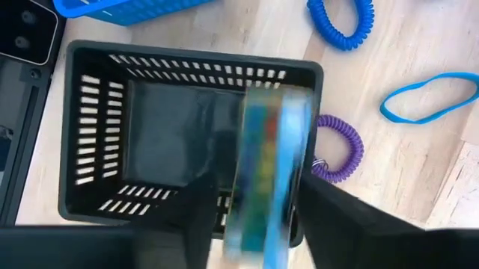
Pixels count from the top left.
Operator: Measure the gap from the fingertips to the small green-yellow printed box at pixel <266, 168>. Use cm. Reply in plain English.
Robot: 2.3 centimeters away.
